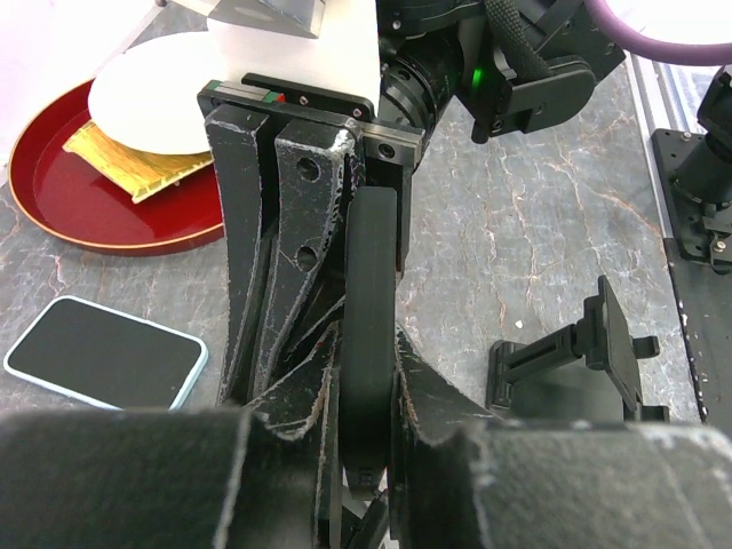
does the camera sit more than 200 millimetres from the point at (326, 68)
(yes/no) no
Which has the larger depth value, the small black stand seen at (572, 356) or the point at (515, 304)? point at (515, 304)
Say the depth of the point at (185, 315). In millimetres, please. 399
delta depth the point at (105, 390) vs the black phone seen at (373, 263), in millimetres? 240
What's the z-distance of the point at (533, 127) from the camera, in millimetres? 234
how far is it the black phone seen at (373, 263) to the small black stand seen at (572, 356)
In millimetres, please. 229
